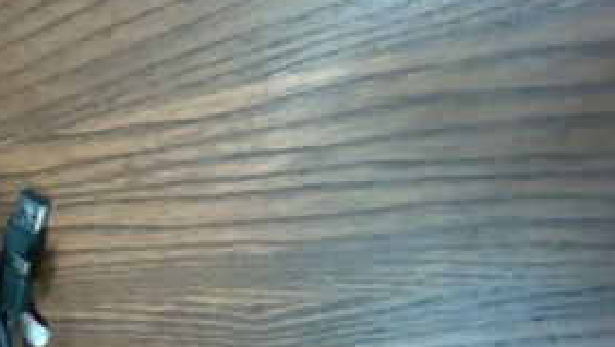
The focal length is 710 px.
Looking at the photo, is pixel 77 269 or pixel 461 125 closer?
pixel 461 125

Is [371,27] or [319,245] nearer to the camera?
[371,27]

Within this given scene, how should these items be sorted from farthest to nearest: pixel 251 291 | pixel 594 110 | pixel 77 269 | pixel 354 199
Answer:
pixel 77 269 → pixel 251 291 → pixel 354 199 → pixel 594 110

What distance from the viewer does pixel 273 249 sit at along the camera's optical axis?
0.763ft

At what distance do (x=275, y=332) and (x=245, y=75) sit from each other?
0.09m

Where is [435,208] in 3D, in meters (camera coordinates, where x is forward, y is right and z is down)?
(0.213, 0.035, 0.010)

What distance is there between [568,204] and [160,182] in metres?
0.12

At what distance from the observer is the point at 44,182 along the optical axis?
9.98 inches

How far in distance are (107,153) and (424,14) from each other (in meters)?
0.11

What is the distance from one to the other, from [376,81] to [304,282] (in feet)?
0.23

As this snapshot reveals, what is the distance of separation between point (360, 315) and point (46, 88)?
0.432 feet

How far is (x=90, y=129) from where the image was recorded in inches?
9.46

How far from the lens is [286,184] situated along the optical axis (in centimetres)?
22.4

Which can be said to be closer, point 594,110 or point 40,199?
point 594,110

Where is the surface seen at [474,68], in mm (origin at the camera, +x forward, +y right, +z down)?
(199, 43, -28)

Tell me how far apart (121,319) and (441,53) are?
15.0 centimetres

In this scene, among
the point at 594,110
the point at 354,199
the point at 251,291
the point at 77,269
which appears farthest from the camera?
the point at 77,269

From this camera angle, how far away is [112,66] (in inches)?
9.06

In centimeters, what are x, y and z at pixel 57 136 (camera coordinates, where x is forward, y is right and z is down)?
(24.6, -9.0, -1.3)

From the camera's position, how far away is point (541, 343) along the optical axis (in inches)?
8.50

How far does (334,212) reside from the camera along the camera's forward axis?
0.730 feet

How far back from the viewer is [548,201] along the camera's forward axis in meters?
0.20

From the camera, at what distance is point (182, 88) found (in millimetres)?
225
